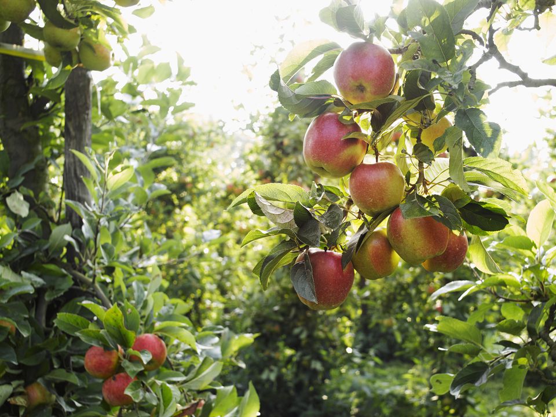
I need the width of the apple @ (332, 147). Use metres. 0.077
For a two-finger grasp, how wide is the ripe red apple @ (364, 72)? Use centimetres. 7.4
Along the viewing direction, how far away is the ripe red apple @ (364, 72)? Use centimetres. 83.5
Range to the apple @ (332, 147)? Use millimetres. 863
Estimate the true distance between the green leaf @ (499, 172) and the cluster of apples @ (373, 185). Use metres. 0.149
